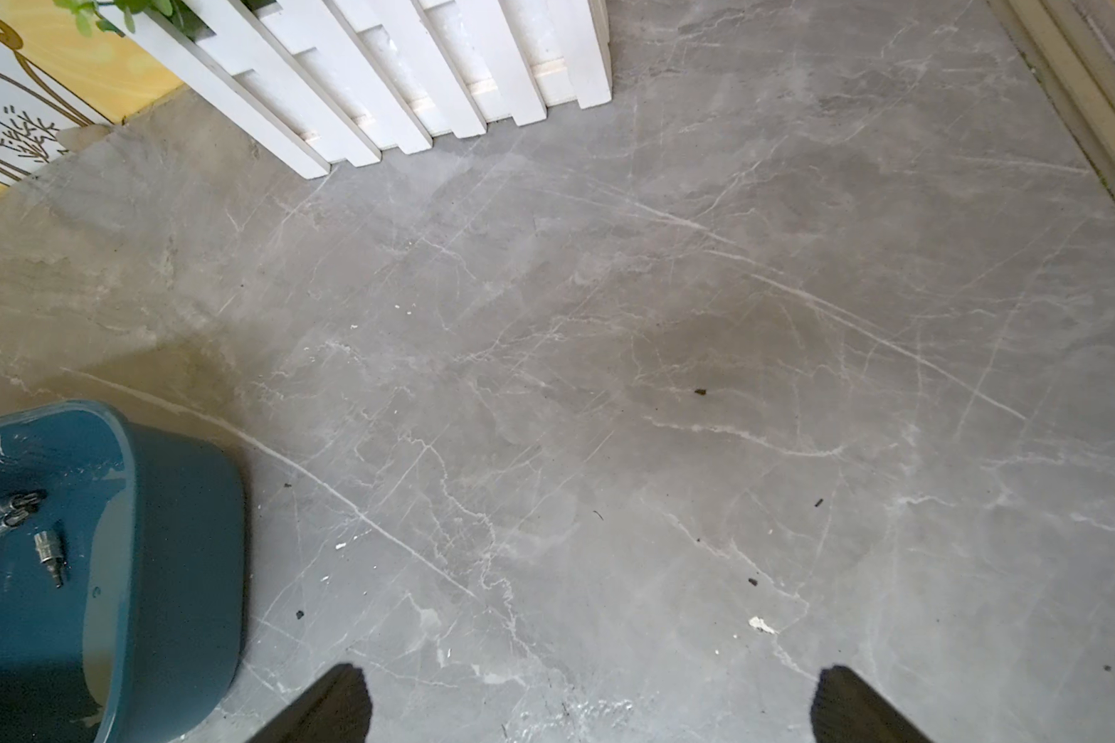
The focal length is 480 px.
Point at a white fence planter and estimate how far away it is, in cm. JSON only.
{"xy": [351, 72], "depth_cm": 24.2}
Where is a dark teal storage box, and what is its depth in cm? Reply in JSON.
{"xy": [33, 694], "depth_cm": 28.4}
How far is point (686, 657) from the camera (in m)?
0.20
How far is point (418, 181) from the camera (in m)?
0.29
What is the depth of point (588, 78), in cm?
25.2
